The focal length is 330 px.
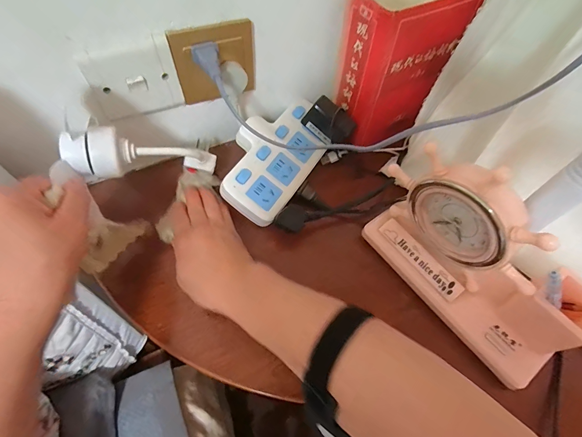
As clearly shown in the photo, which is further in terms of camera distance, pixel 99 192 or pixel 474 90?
pixel 99 192

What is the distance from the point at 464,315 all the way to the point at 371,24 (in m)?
0.311

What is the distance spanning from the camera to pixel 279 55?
0.423 meters

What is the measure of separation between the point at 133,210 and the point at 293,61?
296 millimetres

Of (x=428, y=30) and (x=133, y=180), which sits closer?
(x=428, y=30)

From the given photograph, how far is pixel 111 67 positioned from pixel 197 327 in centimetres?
27.5

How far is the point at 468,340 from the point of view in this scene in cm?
33.6

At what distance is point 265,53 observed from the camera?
412 mm

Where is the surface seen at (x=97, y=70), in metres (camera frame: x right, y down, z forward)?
(-0.187, -0.143, 0.318)

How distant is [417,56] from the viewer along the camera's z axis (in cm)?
37.1

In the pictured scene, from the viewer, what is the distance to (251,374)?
327 millimetres

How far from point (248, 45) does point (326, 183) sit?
0.197 m

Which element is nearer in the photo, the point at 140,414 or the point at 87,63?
the point at 87,63

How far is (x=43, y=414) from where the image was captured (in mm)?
443

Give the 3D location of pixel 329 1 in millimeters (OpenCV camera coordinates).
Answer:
(47, -264, 402)

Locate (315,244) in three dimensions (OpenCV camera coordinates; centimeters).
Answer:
(3.1, 3.2, 40.8)

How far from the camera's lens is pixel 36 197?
0.824ft

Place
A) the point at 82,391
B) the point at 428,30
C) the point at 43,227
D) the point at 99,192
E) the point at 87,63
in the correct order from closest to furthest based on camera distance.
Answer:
the point at 43,227
the point at 87,63
the point at 428,30
the point at 99,192
the point at 82,391

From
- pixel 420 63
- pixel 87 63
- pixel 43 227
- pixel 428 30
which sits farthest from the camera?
pixel 420 63

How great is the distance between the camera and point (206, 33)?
334mm

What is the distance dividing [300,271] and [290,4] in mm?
316

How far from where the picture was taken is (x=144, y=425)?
54.5 cm

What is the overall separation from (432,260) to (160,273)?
30.6 cm
